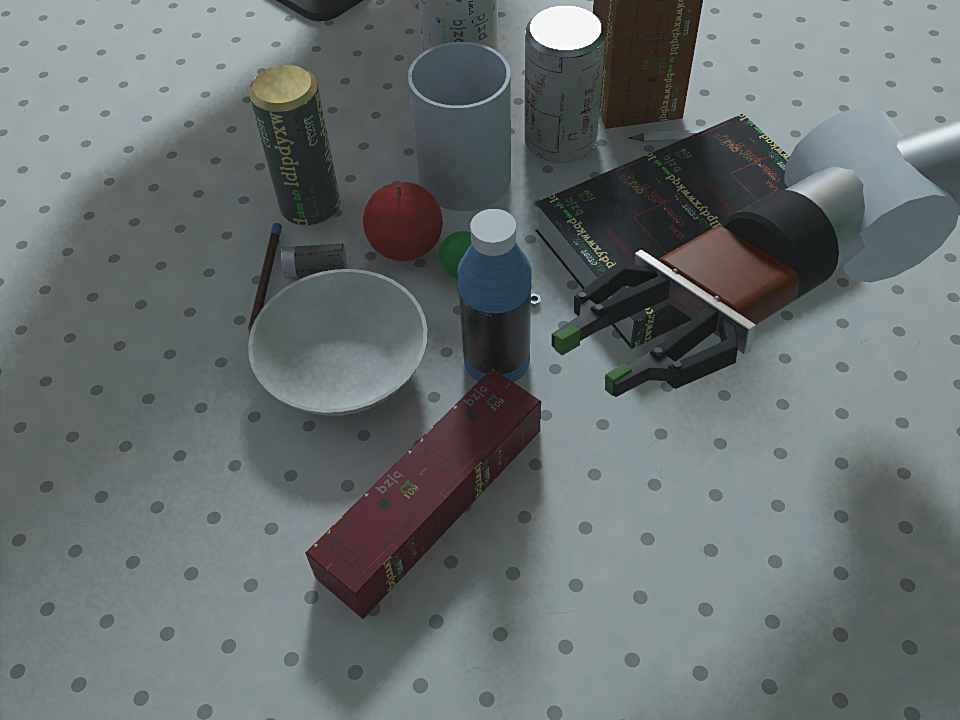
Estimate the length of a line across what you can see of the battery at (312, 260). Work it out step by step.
True size ≈ 5.2 cm
Opposite edges: (281, 262), (345, 258)
Size in pixels = √((345 - 281)² + (262 - 258)²) = 64 px
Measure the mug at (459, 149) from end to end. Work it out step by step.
True size ≈ 13.8 cm
Opposite edges: (459, 42), (459, 210)
Size in pixels = 210 - 42 = 168 px
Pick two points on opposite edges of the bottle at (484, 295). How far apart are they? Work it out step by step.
True size ≈ 4.9 cm
Opposite edges: (459, 295), (530, 295)
Size in pixels = 530 - 459 = 71 px
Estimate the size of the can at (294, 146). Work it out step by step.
True size ≈ 13.7 cm
Opposite edges: (278, 66), (310, 225)
Size in pixels = √((310 - 278)² + (225 - 66)²) = 162 px
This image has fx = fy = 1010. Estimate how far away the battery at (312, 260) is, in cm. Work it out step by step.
Depth = focal length × true size / size in pixels = 1010 × 5.2 / 64 = 82.1 cm
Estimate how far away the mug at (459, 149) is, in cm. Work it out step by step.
Depth = focal length × true size / size in pixels = 1010 × 13.8 / 168 = 83.0 cm
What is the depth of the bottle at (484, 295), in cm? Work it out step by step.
Depth = focal length × true size / size in pixels = 1010 × 4.9 / 71 = 69.7 cm
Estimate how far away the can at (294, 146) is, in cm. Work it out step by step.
Depth = focal length × true size / size in pixels = 1010 × 13.7 / 162 = 85.4 cm
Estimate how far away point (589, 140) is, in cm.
89.6
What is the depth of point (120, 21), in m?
1.050
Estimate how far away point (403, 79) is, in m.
0.983
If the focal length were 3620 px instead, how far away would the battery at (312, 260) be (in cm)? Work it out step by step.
Depth = focal length × true size / size in pixels = 3620 × 5.2 / 64 = 294.1 cm
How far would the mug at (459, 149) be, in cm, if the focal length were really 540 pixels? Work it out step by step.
Depth = focal length × true size / size in pixels = 540 × 13.8 / 168 = 44.4 cm
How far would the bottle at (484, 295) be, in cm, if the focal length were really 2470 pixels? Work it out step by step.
Depth = focal length × true size / size in pixels = 2470 × 4.9 / 71 = 170.5 cm
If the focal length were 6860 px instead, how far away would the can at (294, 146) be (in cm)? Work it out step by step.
Depth = focal length × true size / size in pixels = 6860 × 13.7 / 162 = 580.1 cm
